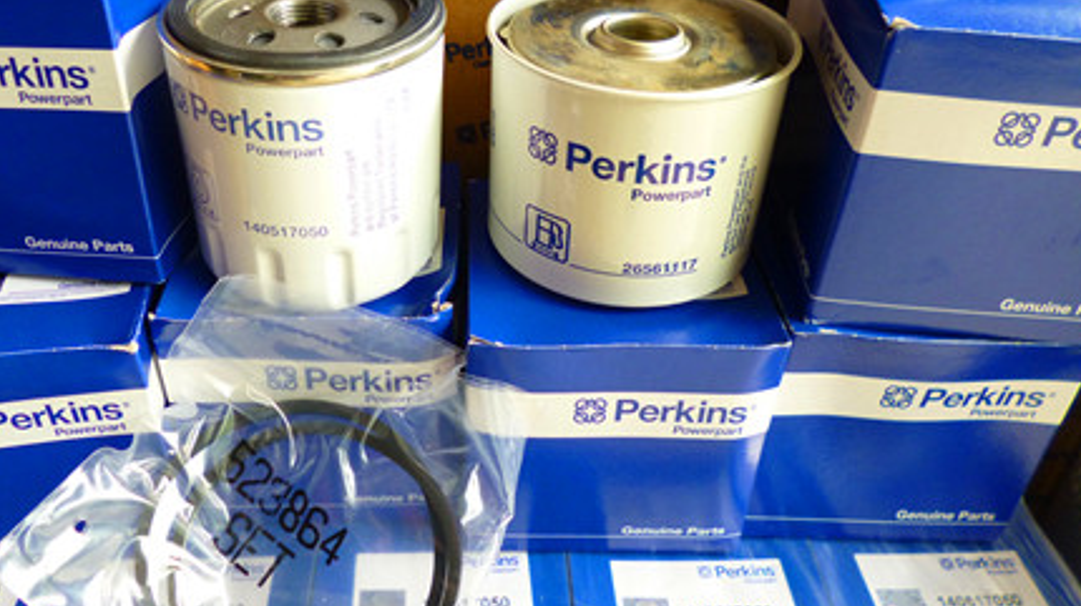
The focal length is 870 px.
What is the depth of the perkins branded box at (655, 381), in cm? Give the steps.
Endpoints: (472, 184), (738, 537)
Actual size ≈ 15.5 cm
Apparent size = √((738 - 472)² + (537 - 184)²) = 442 px
Depth = focal length · actual size / apparent size = 870 · 15.5 / 442 = 30.5 cm
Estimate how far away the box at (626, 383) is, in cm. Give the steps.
Endpoints: (473, 184), (737, 537)
Actual size ≈ 15.5 cm
Apparent size = √((737 - 473)² + (537 - 184)²) = 441 px
Depth = focal length · actual size / apparent size = 870 · 15.5 / 441 = 30.6 cm
